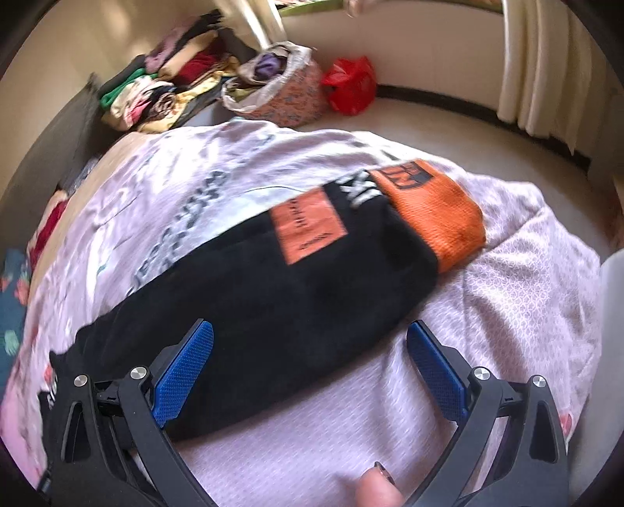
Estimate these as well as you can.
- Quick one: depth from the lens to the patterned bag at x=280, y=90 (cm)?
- 95.4 centimetres
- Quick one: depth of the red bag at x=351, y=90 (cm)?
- 99.0 centimetres
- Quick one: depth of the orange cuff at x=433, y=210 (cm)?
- 12.3 centimetres
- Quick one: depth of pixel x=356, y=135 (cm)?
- 20.5 centimetres
